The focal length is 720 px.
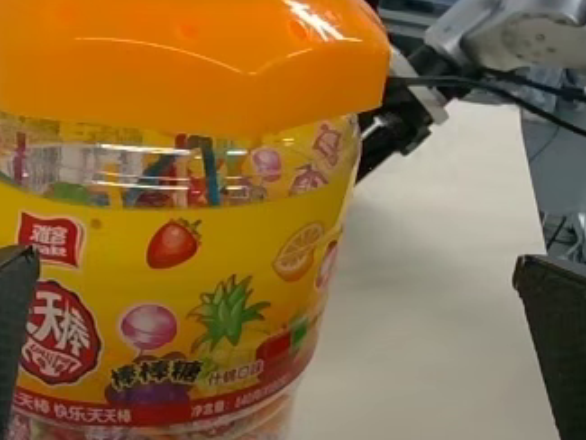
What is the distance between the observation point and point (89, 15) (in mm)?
135

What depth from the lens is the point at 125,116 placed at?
0.453 feet

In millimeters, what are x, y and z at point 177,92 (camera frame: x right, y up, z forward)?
(-23, 25, 138)

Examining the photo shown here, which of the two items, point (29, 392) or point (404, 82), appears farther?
point (404, 82)

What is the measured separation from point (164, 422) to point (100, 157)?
71mm

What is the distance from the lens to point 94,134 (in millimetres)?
143

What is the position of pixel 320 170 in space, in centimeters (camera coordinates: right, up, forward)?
(0.6, 1.1, 16.6)

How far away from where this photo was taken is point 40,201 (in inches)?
5.62

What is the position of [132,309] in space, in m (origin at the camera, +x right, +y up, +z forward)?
(-0.035, -0.020, 0.154)

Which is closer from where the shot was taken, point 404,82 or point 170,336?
point 170,336

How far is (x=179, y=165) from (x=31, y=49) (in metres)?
0.036

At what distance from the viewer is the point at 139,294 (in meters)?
0.153

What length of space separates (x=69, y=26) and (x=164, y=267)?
0.173 ft

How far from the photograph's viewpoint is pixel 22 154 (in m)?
0.144

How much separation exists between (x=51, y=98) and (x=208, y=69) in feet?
0.102

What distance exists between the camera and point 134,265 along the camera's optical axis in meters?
0.149

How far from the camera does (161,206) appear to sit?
14.6cm

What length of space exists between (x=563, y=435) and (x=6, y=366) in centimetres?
7.1

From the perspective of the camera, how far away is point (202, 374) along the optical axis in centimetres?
17.0
